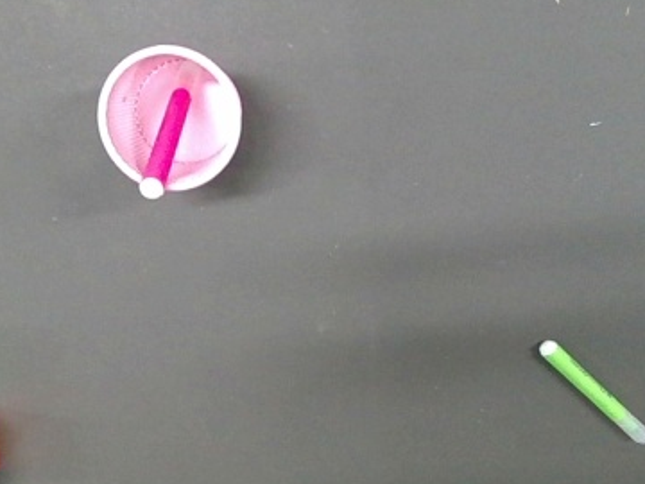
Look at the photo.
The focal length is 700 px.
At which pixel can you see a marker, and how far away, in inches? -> x=167, y=140, 18 in
